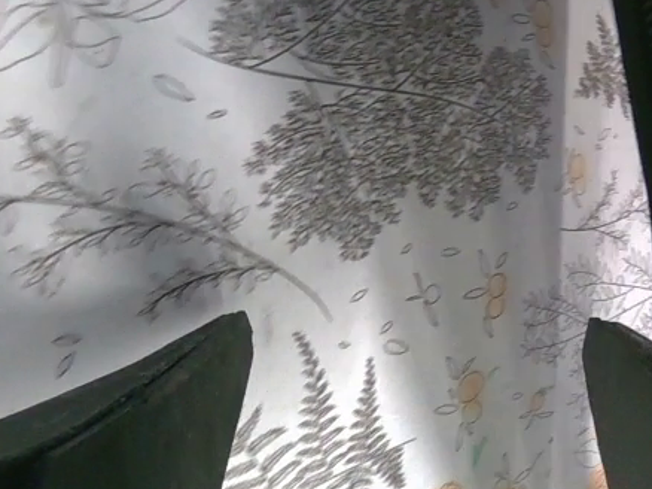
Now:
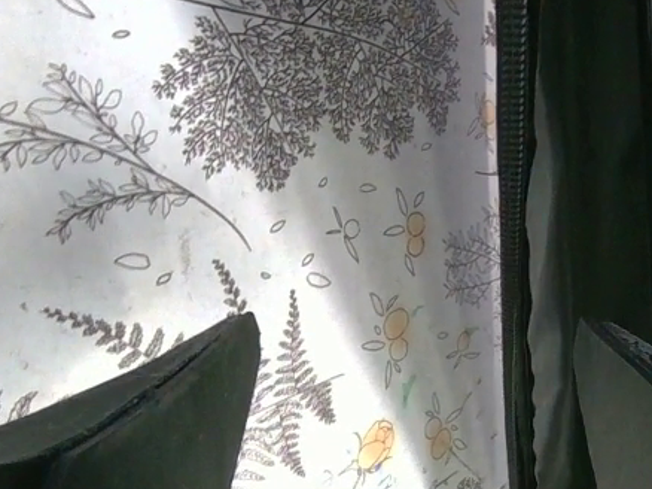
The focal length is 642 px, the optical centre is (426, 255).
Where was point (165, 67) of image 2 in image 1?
[258, 144]
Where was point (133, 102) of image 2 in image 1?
[225, 180]
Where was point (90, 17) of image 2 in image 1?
[188, 100]
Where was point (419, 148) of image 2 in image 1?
[504, 208]
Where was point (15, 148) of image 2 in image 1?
[112, 233]
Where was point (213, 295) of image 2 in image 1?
[292, 367]
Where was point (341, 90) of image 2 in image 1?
[430, 154]
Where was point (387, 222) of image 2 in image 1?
[468, 285]
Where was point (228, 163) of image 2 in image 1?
[313, 235]
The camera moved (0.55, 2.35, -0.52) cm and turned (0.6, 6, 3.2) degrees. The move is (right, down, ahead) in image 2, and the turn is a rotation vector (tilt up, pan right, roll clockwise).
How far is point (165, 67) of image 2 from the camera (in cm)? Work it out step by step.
In image 1: (258, 144)
Lens distortion: small
Corrected for the turn = (258, 144) rotated by (-0.6, -6, -3.2) degrees = (178, 159)
Parallax in y = 159 - 67 = 92 px
Pixels from centre = 159 - 255 = -96 px
Depth = (focal length * move down - pixels from centre * move ahead) / parallax = (642 * 2.35 - (-96) * (-0.52)) / 92 = (1508.7 - 49.92) / 92 = 1458.78 / 92 = 15.9 cm
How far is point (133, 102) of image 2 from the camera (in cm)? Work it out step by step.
In image 1: (225, 180)
Lens distortion: small
Corrected for the turn = (225, 180) rotated by (-0.6, -6, -3.2) degrees = (145, 198)
Parallax in y = 198 - 102 = 96 px
Pixels from centre = 198 - 255 = -57 px
Depth = (focal length * move down - pixels from centre * move ahead) / parallax = (642 * 2.35 - (-57) * (-0.52)) / 96 = (1508.7 - 29.64) / 96 = 1479.06 / 96 = 15.4 cm
